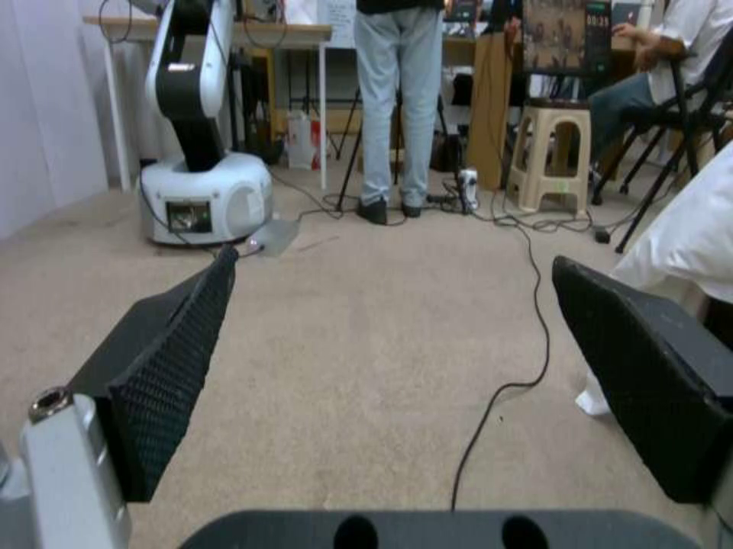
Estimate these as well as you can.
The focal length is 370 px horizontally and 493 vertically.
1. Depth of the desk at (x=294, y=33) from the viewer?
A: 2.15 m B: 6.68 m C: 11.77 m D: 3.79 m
A
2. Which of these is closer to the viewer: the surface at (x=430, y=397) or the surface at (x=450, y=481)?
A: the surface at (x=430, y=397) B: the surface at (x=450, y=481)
B
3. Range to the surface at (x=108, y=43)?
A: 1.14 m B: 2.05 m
B
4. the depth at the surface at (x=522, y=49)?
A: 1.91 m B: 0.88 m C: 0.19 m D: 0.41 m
A
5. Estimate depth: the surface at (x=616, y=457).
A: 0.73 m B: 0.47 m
A
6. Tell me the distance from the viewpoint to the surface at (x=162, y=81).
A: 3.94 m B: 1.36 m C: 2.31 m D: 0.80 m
B
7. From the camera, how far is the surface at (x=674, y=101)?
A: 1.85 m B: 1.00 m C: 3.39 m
A
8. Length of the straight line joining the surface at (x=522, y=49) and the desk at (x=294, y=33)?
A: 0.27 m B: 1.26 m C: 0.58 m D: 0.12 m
B
